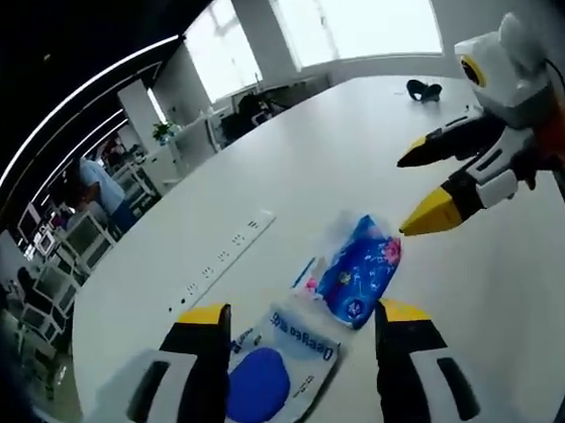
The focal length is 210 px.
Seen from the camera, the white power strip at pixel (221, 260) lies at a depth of 37 cm.
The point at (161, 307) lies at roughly 33 cm from the camera.
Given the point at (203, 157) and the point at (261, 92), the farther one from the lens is the point at (261, 92).
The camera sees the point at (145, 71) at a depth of 362 cm.
